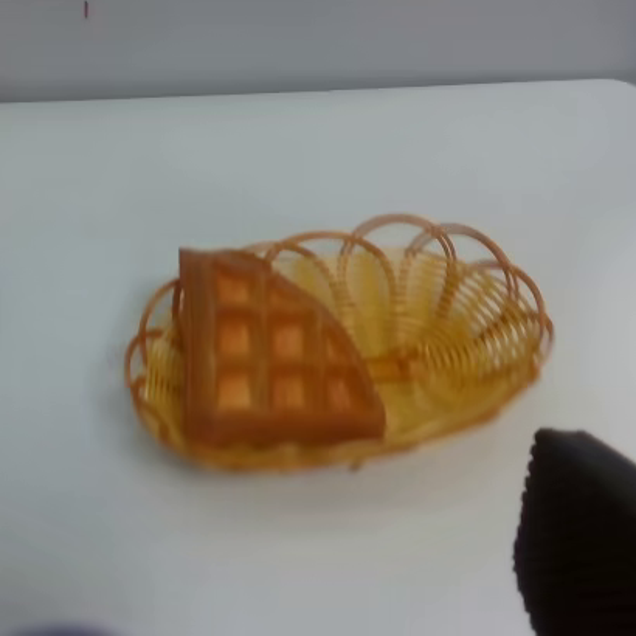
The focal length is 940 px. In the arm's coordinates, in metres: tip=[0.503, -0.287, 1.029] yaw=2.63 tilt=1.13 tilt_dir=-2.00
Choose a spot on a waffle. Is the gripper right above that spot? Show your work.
Waffle: at (267, 352)
Spot straight below the gripper: below the picture
Offset right in the picture: about 0.007 m
Offset up in the picture: about 0.167 m
Picture right, in the arm's axes = (cos(yaw), sin(yaw)) = (cos(2.63), sin(2.63)) = (-0.872, 0.490)
Picture up, in the arm's axes = (-sin(yaw), cos(yaw)) = (-0.490, -0.872)
Move = offset right * picture right + offset up * picture up = 0.007 * (-0.872, 0.490) + 0.167 * (-0.490, -0.872) = (-0.088, -0.142) m
Target = tip + move = (0.503, -0.287) + (-0.088, -0.142) = (0.415, -0.429) m
Length of the move = sqrt((-0.088)^2 + (-0.142)^2) = 0.167 m
Lined up (within 0.02 m)? 0.167 >= 0.02, so no
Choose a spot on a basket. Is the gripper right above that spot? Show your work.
Basket: at (444, 312)
Spot straight below the gripper: below the picture
Offset right in the picture: about 0.089 m
Offset up in the picture: about 0.214 m
Picture right, in the arm's axes = (cos(yaw), sin(yaw)) = (cos(2.63), sin(2.63)) = (-0.872, 0.490)
Picture up, in the arm's axes = (-sin(yaw), cos(yaw)) = (-0.490, -0.872)
Move = offset right * picture right + offset up * picture up = 0.089 * (-0.872, 0.490) + 0.214 * (-0.490, -0.872) = (-0.182, -0.143) m
Target = tip + move = (0.503, -0.287) + (-0.182, -0.143) = (0.321, -0.430) m
Length of the move = sqrt((-0.182)^2 + (-0.143)^2) = 0.231 m
Lined up (within 0.02 m)? 0.231 >= 0.02, so no
